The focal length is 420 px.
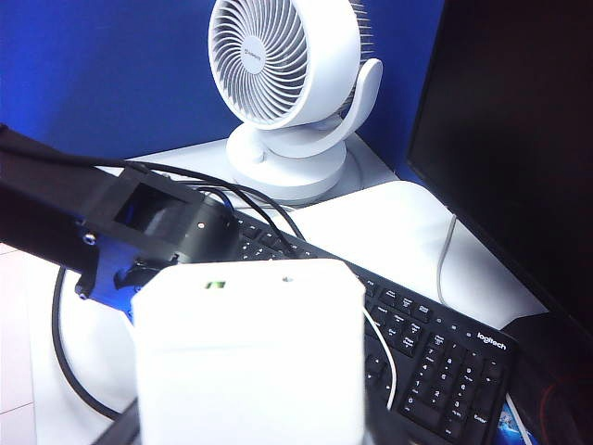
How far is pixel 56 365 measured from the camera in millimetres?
465

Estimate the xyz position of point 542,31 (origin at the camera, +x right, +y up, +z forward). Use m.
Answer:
(0.161, 0.127, 0.282)

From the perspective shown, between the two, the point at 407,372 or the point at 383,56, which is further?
the point at 383,56

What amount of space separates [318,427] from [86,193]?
0.171 metres

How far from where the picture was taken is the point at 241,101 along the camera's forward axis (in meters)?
0.589

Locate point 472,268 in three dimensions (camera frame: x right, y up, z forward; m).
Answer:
(0.220, -0.061, 0.547)

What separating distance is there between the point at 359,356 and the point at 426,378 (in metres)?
0.362

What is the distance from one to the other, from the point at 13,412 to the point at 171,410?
0.498 meters

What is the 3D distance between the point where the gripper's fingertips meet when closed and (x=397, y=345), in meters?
0.362

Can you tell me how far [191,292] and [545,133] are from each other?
308mm

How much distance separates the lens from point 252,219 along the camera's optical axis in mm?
554

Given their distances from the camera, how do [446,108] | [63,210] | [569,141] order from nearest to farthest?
[63,210] < [569,141] < [446,108]

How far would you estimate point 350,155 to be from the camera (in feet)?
2.443

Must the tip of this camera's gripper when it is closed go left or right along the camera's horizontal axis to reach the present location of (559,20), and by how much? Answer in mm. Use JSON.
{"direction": "right", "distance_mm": 174}

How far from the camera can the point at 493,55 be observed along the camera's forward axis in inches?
12.79

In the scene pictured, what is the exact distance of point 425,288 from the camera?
0.521 metres

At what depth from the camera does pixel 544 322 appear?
0.487 m

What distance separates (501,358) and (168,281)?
16.73 inches

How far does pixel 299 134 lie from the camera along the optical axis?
67.3 cm

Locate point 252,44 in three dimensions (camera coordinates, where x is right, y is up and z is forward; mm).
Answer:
(-63, 226, 543)

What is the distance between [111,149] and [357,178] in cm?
41.3

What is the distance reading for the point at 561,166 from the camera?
0.303 m

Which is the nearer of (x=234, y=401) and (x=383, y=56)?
(x=234, y=401)

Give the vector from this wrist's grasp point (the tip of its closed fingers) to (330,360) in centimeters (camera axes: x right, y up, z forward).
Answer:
(1.4, 1.1, -1.6)

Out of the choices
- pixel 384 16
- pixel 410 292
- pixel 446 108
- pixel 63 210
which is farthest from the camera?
pixel 384 16

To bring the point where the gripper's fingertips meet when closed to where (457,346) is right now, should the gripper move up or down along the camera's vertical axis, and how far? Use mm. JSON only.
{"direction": "down", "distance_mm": 90}

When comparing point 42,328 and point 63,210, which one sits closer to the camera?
point 63,210
